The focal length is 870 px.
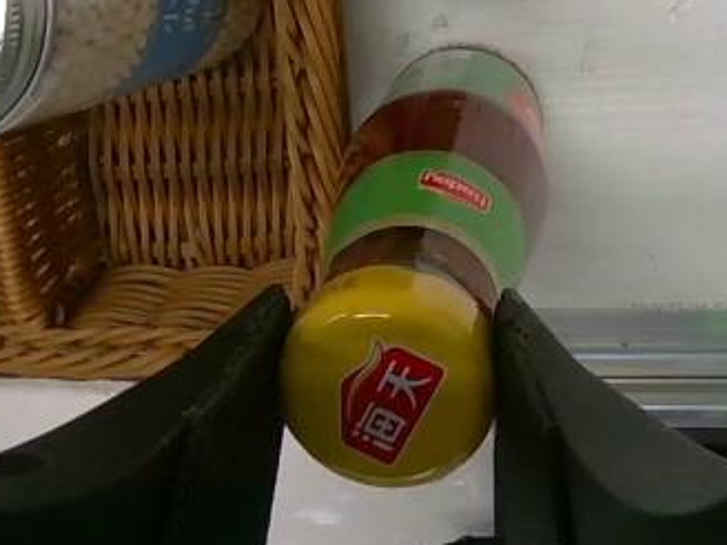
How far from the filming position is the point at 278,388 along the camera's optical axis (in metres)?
0.13

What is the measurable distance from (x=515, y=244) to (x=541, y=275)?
0.487ft

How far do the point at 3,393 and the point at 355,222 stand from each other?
0.26 meters

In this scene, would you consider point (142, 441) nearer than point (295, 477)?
Yes

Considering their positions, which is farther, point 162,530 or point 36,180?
point 36,180

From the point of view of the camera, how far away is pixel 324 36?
236 millimetres

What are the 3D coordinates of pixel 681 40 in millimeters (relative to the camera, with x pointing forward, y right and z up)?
(278, 106, 77)

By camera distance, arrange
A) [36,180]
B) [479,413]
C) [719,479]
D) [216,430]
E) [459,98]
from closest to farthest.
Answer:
[719,479] → [216,430] → [479,413] → [459,98] → [36,180]

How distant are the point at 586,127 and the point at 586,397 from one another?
0.21 meters

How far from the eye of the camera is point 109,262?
1.080ft

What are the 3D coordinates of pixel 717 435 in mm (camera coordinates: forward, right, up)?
(324, 134, -62)

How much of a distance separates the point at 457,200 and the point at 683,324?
0.18 metres

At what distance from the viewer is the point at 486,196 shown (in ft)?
0.57

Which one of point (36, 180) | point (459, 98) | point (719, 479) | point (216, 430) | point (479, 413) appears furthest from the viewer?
point (36, 180)

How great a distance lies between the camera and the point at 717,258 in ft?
1.00

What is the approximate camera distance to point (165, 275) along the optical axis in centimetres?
32.3

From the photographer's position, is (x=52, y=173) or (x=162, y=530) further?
(x=52, y=173)

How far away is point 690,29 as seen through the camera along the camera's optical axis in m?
0.28

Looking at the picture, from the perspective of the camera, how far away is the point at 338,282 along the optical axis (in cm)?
13.3

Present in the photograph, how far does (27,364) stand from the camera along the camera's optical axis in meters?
0.29

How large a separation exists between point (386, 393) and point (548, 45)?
19.3cm

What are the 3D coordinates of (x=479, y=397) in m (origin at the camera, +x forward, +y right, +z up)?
(0.128, 0.017, -0.018)

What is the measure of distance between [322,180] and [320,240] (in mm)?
18
